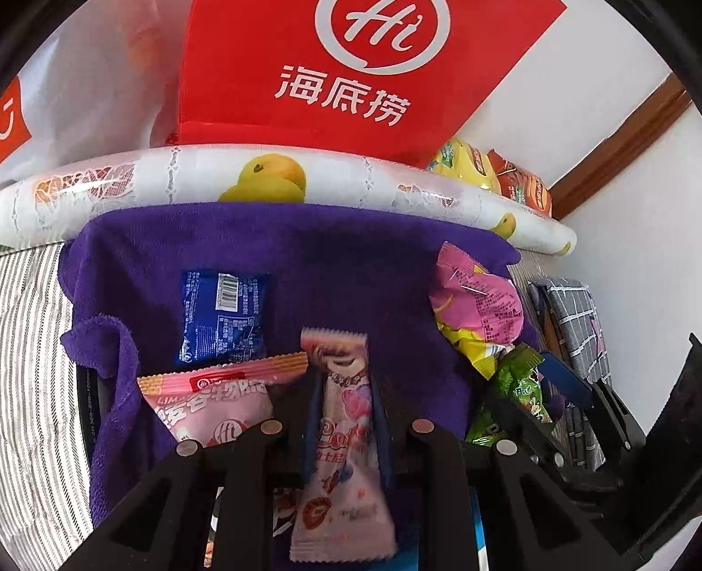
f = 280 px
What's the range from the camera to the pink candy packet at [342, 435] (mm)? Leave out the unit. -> 96
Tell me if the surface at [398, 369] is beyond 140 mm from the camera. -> Yes.
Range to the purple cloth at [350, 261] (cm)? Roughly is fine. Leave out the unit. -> 20
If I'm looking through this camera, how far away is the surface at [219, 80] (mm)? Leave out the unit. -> 126
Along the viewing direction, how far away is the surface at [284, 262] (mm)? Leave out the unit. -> 173
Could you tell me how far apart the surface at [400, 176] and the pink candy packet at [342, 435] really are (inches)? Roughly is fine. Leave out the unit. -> 7
